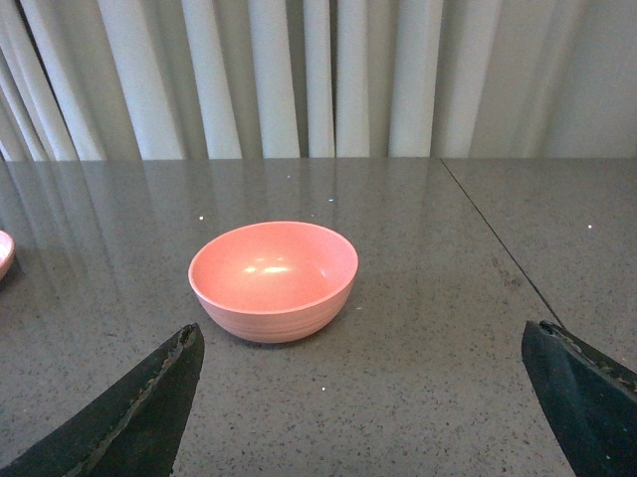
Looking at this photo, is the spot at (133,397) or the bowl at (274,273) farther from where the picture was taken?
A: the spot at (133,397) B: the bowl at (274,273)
B: the bowl at (274,273)

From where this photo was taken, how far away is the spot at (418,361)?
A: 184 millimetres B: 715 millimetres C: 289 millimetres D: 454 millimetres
C: 289 millimetres

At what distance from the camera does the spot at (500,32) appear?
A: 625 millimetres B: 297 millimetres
A: 625 millimetres

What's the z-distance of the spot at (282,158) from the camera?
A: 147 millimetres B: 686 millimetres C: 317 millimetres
B: 686 millimetres

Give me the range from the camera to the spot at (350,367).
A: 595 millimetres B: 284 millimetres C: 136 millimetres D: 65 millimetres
B: 284 millimetres

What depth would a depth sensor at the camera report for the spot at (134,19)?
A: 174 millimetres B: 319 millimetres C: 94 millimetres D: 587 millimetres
D: 587 millimetres

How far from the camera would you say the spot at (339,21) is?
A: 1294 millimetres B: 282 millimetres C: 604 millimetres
C: 604 millimetres

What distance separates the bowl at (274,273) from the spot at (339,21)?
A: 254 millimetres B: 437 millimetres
B: 437 millimetres

